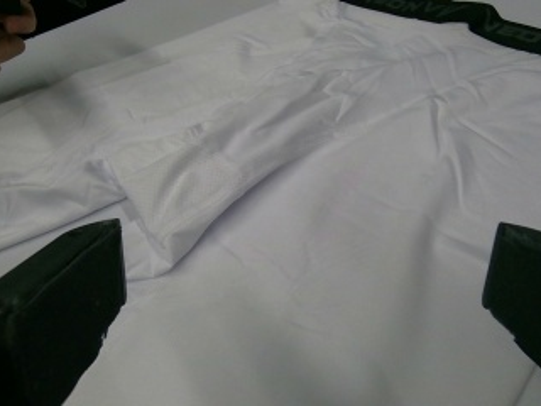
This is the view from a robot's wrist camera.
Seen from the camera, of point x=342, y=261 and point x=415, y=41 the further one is point x=415, y=41.
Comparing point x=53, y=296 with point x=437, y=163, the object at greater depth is point x=437, y=163.
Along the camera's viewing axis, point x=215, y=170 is 0.206 meters out.
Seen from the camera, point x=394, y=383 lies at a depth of 0.135 meters.
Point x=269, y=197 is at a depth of 0.206 meters.
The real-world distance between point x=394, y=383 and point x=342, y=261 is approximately 0.056 meters.
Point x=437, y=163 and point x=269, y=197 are 0.094 meters apart.
